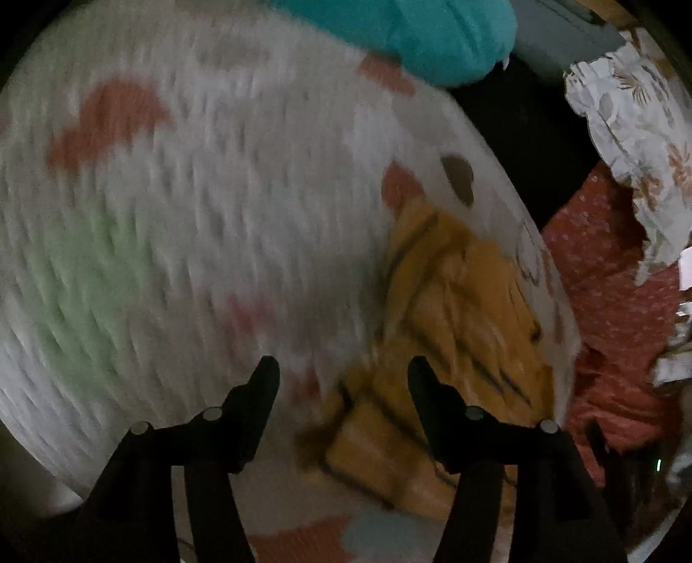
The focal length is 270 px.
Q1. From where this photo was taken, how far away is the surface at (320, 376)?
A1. 14.7 centimetres.

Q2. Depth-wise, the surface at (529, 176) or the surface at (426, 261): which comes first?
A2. The surface at (426, 261).

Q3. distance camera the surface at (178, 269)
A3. 11.3 centimetres.

